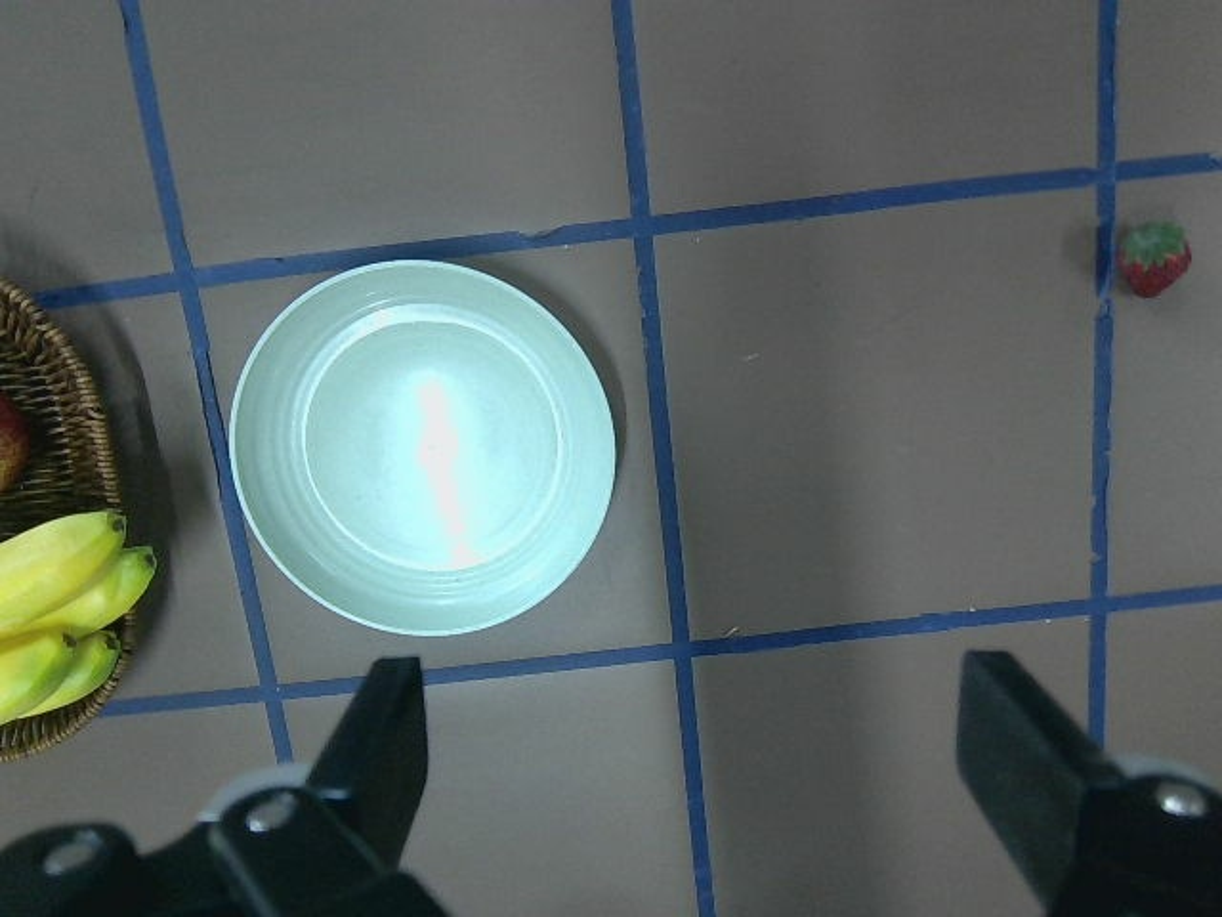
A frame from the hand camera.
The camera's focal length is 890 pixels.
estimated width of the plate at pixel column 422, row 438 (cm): 19.6
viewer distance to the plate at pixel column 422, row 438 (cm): 47.7
